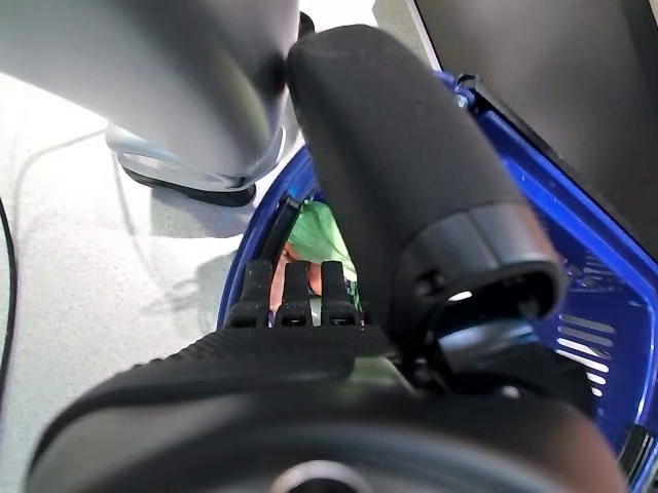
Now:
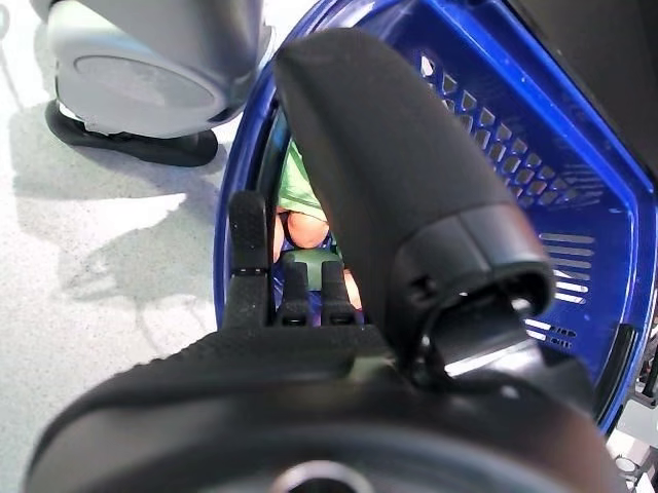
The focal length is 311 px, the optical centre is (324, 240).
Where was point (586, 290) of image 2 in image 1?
[604, 382]
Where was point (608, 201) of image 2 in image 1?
[626, 294]
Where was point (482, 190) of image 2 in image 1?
on the gripper
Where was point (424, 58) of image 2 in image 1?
hidden
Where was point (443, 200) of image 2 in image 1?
on the gripper
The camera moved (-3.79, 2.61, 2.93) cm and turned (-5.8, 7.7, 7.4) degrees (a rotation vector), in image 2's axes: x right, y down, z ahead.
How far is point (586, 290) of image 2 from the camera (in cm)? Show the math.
Same point in image 1: (604, 382)
Lens distortion: small
Corrected for the turn = (604, 382) rotated by (5.8, -7.7, -7.4) degrees = (540, 304)
Disparity in x = 540 - 586 = -46 px
Pixels from centre = 540 - 324 = 216 px
Depth = (focal length * move right - pixels from centre * move ahead) / disparity = (311 * (-3.79) - 216 * 2.93) / (-46) = (-1178.69 - 632.88) / (-46) = -1811.57 / (-46) = 39.4 cm
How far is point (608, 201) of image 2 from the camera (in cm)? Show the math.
Same point in image 1: (626, 294)
Lens distortion: small
Corrected for the turn = (626, 294) rotated by (5.8, -7.7, -7.4) degrees = (554, 226)
Disparity in x = 554 - 608 = -54 px
Pixels from centre = 554 - 324 = 230 px
Depth = (focal length * move right - pixels from centre * move ahead) / disparity = (311 * (-3.79) - 230 * 2.93) / (-54) = (-1178.69 - 673.9) / (-54) = -1852.59 / (-54) = 34.3 cm
